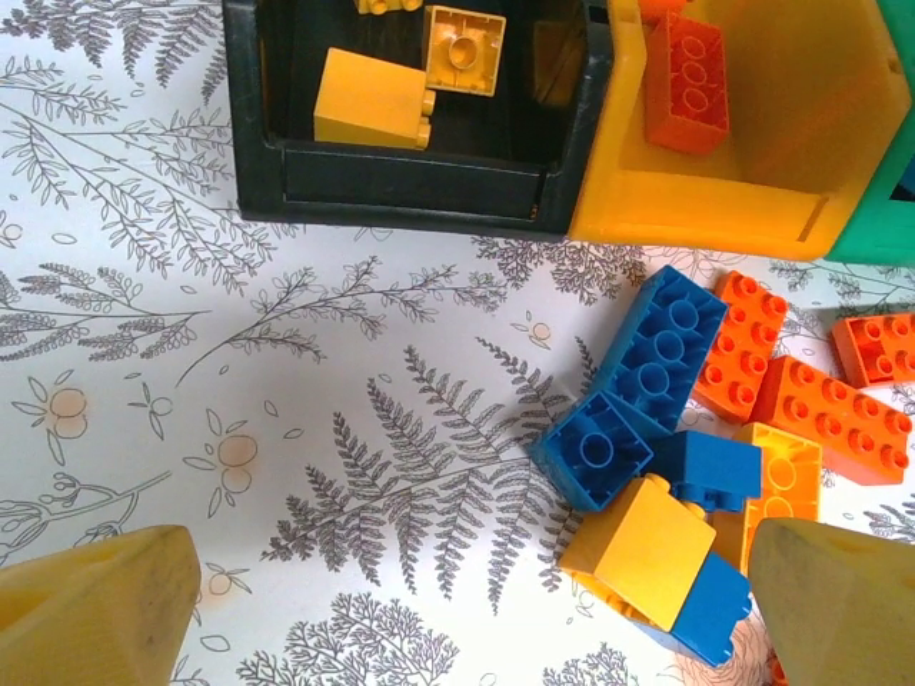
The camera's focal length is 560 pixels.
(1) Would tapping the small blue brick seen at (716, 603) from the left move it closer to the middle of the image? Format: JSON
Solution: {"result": "no"}
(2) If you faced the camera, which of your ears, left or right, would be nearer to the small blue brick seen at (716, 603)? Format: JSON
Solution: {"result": "left"}
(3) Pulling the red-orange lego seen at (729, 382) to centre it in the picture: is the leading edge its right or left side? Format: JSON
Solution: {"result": "left"}
